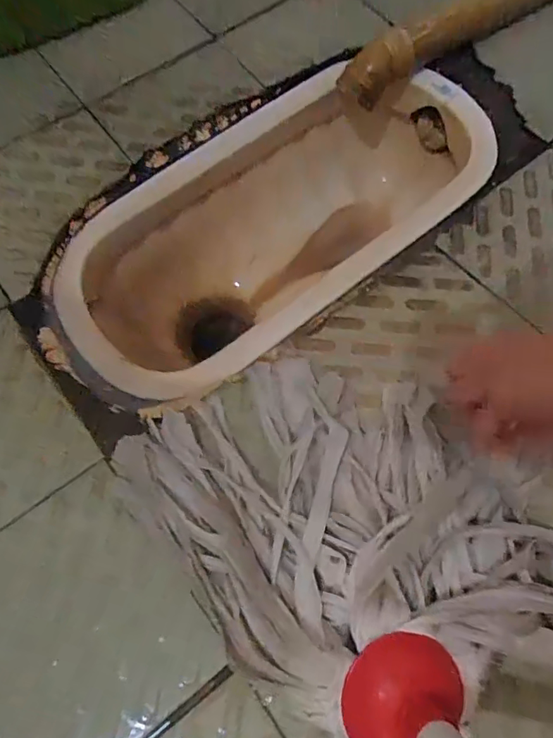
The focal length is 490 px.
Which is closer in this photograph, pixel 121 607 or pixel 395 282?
pixel 121 607

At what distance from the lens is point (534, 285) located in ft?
1.62

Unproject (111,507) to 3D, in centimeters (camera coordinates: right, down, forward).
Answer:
(-13.8, 11.6, 41.1)

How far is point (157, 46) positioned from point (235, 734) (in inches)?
28.38

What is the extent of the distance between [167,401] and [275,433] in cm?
11.4

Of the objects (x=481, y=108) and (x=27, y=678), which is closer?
(x=27, y=678)

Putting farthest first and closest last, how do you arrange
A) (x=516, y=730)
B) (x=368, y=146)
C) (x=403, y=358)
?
1. (x=368, y=146)
2. (x=403, y=358)
3. (x=516, y=730)

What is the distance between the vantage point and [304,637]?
0.33 metres

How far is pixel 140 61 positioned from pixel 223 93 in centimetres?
11.1

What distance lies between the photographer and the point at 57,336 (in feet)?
1.63

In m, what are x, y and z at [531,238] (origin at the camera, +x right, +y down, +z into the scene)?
(0.264, -0.136, 0.512)

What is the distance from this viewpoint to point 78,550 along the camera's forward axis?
0.40m

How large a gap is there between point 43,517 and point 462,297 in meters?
0.43

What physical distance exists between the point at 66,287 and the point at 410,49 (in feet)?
1.53

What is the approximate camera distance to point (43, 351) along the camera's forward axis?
48.0cm

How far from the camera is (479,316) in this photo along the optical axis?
1.574ft

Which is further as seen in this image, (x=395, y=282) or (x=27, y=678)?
(x=395, y=282)

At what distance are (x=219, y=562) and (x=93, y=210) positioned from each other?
0.40 metres

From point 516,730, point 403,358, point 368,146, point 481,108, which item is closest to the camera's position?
point 516,730

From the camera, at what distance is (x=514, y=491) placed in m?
0.40

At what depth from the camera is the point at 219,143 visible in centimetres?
60.0

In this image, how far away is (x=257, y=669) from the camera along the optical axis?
33.1cm

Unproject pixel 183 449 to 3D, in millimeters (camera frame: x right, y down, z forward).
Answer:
(-79, 68, 419)
